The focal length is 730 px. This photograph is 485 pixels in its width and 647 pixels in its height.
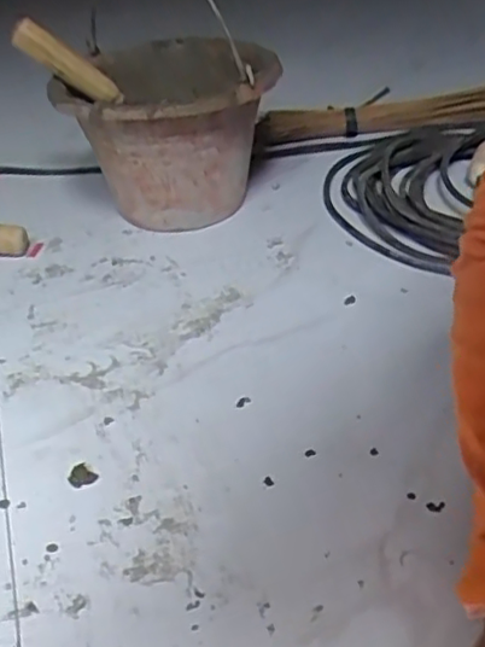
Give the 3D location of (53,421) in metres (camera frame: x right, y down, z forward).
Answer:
(-0.157, 0.082, 0.609)

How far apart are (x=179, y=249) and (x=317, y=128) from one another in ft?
1.122

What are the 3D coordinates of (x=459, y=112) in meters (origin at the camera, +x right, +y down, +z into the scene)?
(0.321, -0.312, 1.074)

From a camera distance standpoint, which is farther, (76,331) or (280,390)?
(76,331)

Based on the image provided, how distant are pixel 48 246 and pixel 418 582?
1.946 feet

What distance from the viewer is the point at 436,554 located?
1.540ft

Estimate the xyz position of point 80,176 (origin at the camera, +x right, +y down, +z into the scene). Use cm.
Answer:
(-22.9, -20.7, 103.2)

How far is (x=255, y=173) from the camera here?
38.02 inches

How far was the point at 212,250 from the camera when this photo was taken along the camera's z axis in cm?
81.4

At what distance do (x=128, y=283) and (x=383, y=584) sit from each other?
44.6 cm

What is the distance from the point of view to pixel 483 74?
1.552 meters

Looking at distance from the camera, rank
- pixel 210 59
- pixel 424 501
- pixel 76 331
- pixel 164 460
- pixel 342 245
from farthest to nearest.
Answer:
1. pixel 210 59
2. pixel 342 245
3. pixel 76 331
4. pixel 164 460
5. pixel 424 501

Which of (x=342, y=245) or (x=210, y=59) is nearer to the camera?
(x=342, y=245)

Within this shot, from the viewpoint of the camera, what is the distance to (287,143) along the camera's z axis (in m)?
1.028

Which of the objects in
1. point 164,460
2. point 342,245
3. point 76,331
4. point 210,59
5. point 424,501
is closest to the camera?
point 424,501

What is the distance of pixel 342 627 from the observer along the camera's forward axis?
0.436 metres

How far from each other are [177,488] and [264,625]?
129 mm

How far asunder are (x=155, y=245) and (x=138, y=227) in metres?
0.055

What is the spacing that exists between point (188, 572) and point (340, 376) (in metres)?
0.224

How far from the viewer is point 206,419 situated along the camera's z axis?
59.6 centimetres

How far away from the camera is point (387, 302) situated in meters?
0.712

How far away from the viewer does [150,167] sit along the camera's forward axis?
2.623ft

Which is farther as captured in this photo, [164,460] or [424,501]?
[164,460]
